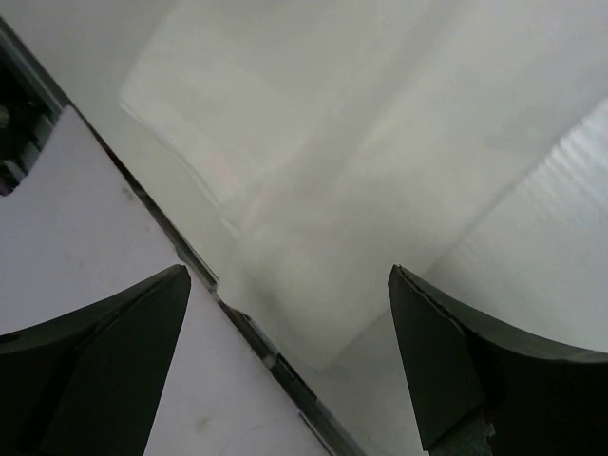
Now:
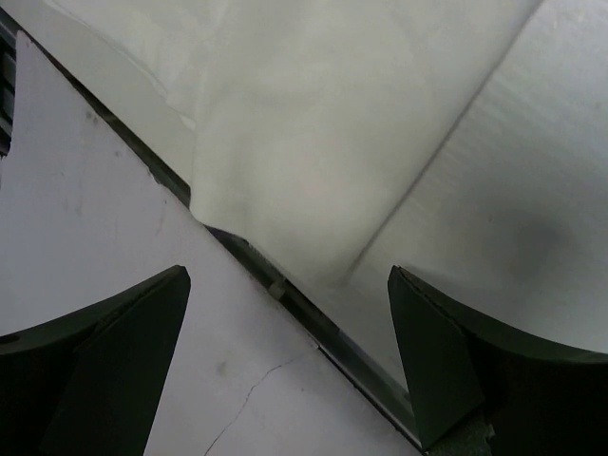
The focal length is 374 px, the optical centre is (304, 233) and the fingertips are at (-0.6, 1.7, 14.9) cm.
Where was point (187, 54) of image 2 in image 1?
[242, 181]
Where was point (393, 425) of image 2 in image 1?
out of view
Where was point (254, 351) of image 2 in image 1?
[237, 411]
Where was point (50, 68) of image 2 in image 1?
[93, 142]
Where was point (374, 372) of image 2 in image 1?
[341, 437]
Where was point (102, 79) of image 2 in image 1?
[146, 167]
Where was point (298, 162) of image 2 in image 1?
[315, 274]
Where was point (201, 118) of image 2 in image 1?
[247, 230]
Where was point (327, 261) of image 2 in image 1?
[322, 340]
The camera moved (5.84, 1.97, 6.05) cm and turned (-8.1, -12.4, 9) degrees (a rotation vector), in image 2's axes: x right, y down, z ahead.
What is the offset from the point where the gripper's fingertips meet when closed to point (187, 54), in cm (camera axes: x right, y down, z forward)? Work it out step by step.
Same point in image 1: (242, 181)
Lens distortion: small
With the camera's turn undone = (242, 181) rotated by (8.1, 12.4, -9) degrees = (311, 131)
Parallax in x = 311 − 187 = 124 px
Pixels from centre = 311 − 304 = 7 px
Depth = (focal length × move right − pixels from centre × move ahead) ÷ parallax = (374 × 5.84 − 7 × 6.05) ÷ 124 = (2184.16 − 42.35) ÷ 124 = 2141.81 ÷ 124 = 17.3 cm
Right of the camera = (x − centre x) × depth ÷ focal length = (187 − 304) × 17.3 ÷ 374 = -5.4 cm
Down from the camera = (y − centre y) × depth ÷ focal length = (54 − 233) × 17.3 ÷ 374 = -8.3 cm
Offset = (right, down, depth) − fingertips = (-5.4, -8.3, 17.3) − (-0.6, 1.7, 14.9) = (-4.8, -10.0, 2.4) cm
Is that point where the fingertips would close? no
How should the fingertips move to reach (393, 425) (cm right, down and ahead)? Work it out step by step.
Same point in image 1: out of view, so can't triangulate
Depth by eye ≈ 18.1 cm
Right of the camera = (x − centre x) × depth ÷ focal length = (393 − 304) × 18.1 ÷ 374 = 4.3 cm
Down from the camera = (y − centre y) × depth ÷ focal length = (425 − 233) × 18.1 ÷ 374 = 9.3 cm
Offset = (right, down, depth) − fingertips = (4.3, 9.3, 18.1) − (-0.6, 1.7, 14.9) = (4.9, 7.6, 3.2) cm
Is that point where the fingertips would close? no
